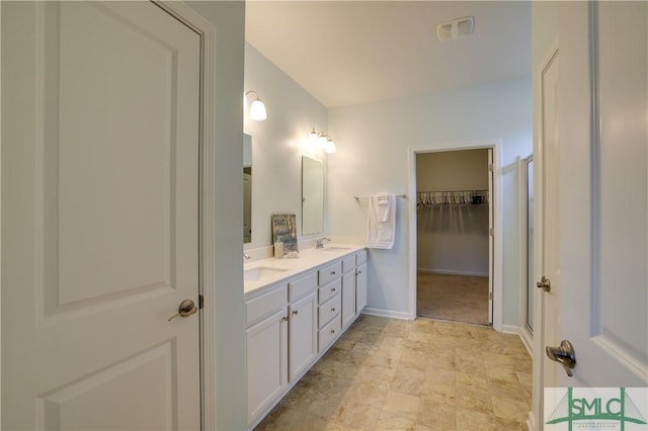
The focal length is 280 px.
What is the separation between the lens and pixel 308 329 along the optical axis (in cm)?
208

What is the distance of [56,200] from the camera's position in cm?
72

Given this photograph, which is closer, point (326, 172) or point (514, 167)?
point (514, 167)

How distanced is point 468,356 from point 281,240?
1.91 m

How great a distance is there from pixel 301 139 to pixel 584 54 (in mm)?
2607

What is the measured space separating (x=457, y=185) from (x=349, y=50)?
13.0 feet

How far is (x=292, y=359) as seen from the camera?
188cm

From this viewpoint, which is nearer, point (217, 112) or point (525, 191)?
point (217, 112)

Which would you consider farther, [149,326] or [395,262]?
[395,262]

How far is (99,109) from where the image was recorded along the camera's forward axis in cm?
81

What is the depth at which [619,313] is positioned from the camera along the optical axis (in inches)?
20.6

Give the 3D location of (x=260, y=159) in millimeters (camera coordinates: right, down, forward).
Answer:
(-551, -489, 2447)

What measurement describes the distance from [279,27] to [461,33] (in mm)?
1355

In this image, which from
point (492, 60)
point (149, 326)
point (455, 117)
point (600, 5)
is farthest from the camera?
point (455, 117)

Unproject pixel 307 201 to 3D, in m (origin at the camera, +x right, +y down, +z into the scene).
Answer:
(-0.19, -0.15, 3.15)

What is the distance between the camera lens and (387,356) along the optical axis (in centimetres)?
242

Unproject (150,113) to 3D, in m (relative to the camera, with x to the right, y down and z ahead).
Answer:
(-0.58, -0.34, 0.93)

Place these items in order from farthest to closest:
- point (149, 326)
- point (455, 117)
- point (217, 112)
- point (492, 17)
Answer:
point (455, 117) → point (492, 17) → point (217, 112) → point (149, 326)

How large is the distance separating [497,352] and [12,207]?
316 cm

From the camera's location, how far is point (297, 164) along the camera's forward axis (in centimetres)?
296

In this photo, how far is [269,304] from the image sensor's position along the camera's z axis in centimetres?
164

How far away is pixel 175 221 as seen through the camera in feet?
3.30

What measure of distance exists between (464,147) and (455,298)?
2177 mm
